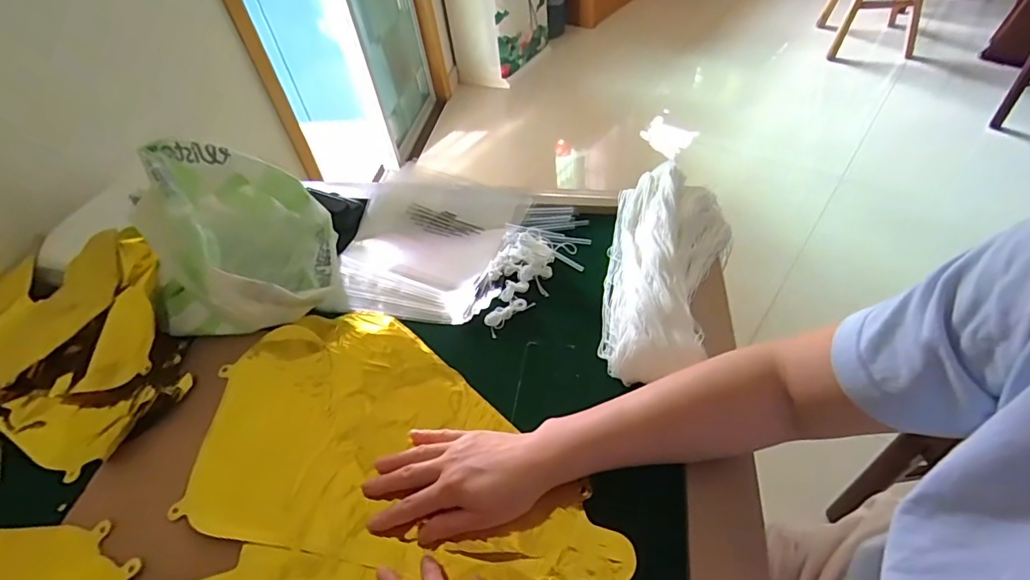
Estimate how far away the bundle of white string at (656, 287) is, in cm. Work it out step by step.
Edge pixels: (670, 160), (625, 386)
Actual size ≈ 25.5 cm
Size in the image = √((670 − 625)² + (386 − 160)²) = 230 px
Focal length ≈ 510 px
Depth = focal length × actual size / size in the image = 510 × 25.5 / 230 = 56.5 cm
